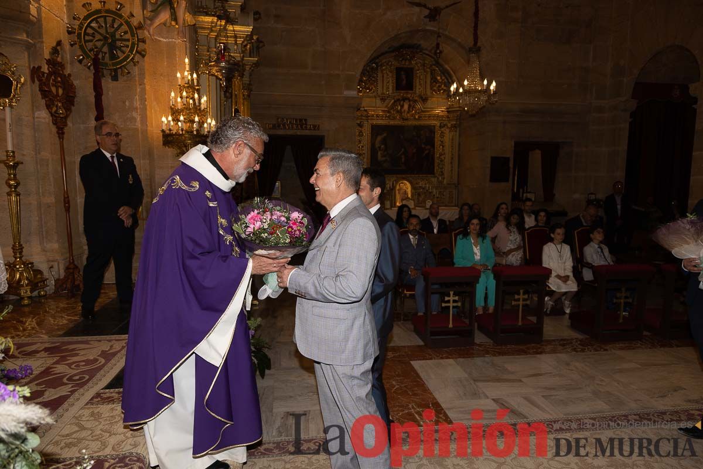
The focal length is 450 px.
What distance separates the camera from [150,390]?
2.36 metres

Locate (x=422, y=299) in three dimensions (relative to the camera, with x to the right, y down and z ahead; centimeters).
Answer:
(93, 86, 596)

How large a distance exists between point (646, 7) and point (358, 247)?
13709mm

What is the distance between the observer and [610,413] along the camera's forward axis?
3627mm

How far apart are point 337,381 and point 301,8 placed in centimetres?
1233

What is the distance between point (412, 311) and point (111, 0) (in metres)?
6.67

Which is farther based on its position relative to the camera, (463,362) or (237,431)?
(463,362)

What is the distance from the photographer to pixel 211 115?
7.32m

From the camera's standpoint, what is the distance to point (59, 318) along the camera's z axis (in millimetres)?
5590

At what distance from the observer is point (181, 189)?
244 centimetres

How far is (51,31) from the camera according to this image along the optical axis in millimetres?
6707

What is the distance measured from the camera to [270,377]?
4.28 meters

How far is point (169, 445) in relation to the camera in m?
2.50

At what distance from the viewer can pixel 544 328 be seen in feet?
19.5

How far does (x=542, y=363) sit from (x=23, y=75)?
299 inches

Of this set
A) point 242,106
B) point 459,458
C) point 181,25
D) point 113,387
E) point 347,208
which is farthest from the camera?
point 242,106

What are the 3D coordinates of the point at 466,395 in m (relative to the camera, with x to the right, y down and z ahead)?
(1.00, 1.40, 3.96)

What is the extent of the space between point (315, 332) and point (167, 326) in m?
0.78

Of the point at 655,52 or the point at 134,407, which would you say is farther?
the point at 655,52

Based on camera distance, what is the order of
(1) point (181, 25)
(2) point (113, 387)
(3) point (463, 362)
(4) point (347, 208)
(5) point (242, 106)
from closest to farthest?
(4) point (347, 208)
(2) point (113, 387)
(3) point (463, 362)
(1) point (181, 25)
(5) point (242, 106)

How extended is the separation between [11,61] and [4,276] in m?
5.82

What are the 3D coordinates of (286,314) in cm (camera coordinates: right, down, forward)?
(-94, 115, 654)

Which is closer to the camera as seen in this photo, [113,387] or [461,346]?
[113,387]
